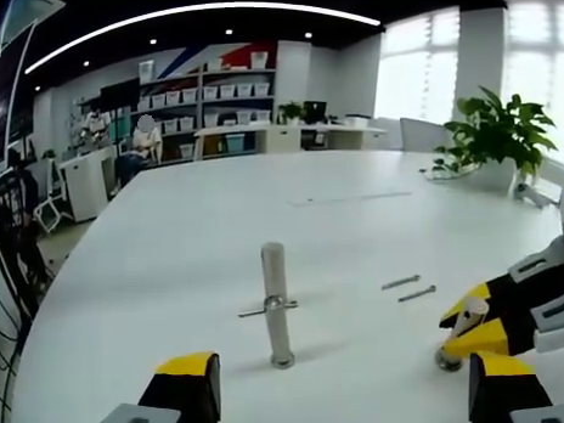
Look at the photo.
Which has more distance from the camera: pixel (423,135) or pixel (506,73)?
pixel (506,73)
Find the depth of pixel (286,65). Use mm.
4793
which is deeper pixel (275,224) or pixel (289,175)
pixel (289,175)
Say the depth of pixel (543,199). Use mm.
522
Estimate the distance from the camera to pixel (230,229). Use mm.
403
